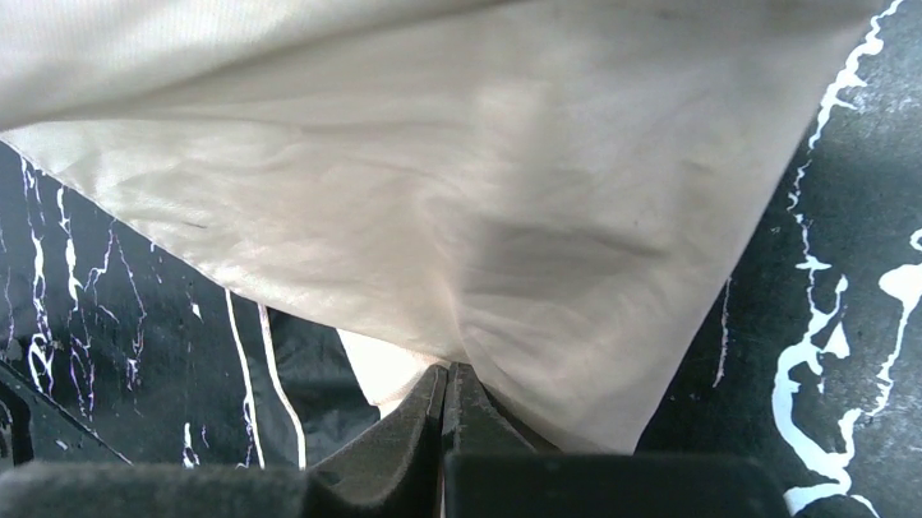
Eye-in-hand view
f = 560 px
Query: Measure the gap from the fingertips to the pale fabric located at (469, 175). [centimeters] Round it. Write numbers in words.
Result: Five centimetres.
